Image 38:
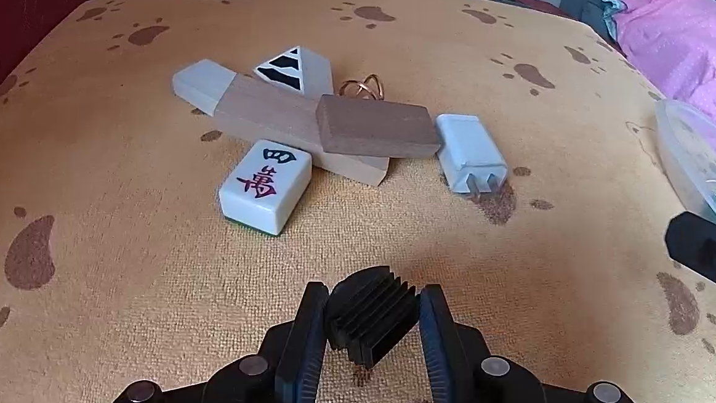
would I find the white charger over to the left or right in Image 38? Right
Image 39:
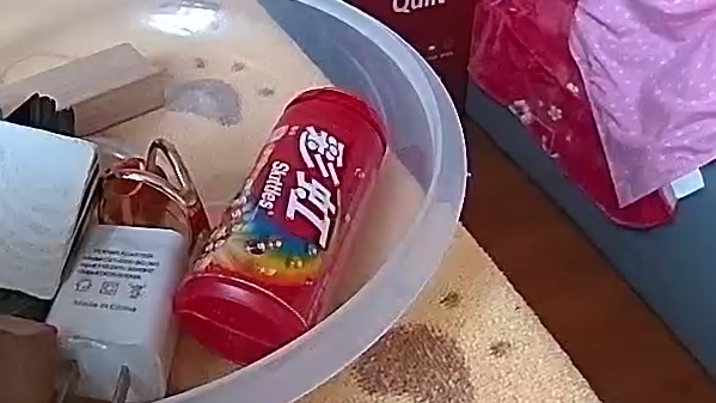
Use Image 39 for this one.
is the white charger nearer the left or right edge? Left
